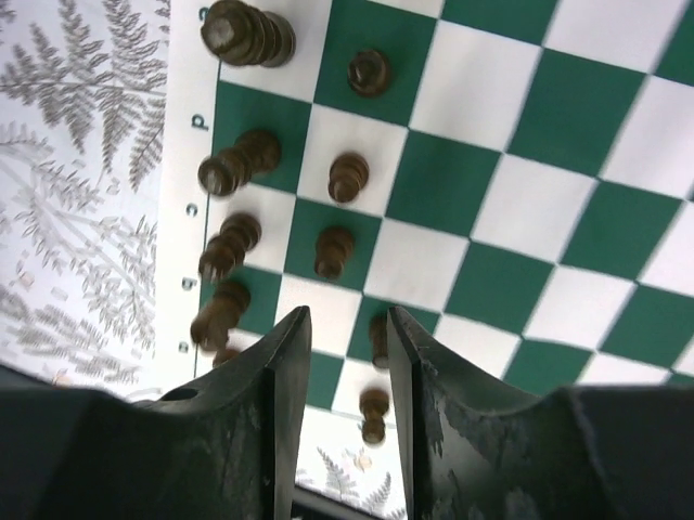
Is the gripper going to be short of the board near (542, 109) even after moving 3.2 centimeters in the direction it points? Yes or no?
yes
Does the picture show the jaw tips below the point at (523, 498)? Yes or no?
no
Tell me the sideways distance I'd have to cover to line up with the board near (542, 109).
right: 7.1 centimeters
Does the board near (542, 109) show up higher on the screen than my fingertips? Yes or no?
yes
